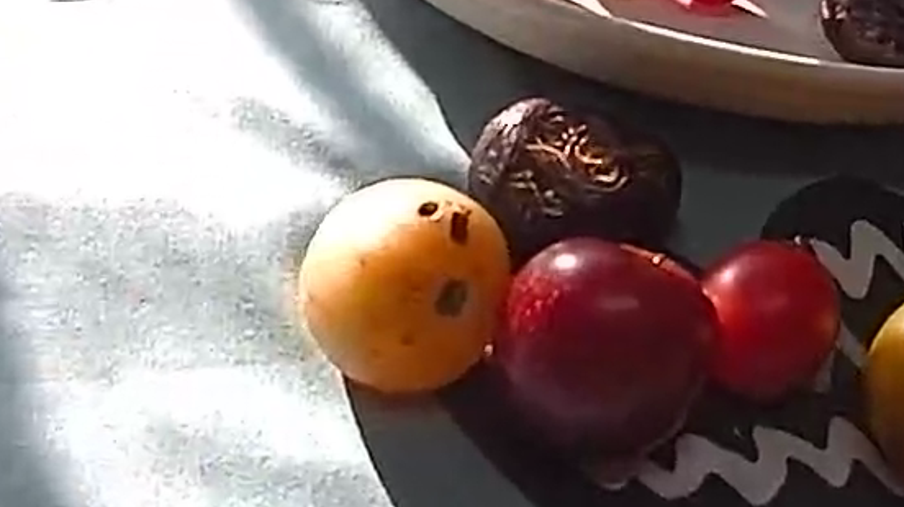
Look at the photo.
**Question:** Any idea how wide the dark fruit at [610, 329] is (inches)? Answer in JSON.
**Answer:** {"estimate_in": 1.4}

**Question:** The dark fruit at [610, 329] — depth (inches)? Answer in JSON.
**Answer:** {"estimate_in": 6.5}

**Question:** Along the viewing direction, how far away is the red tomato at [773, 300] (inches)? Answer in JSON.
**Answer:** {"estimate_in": 7.4}

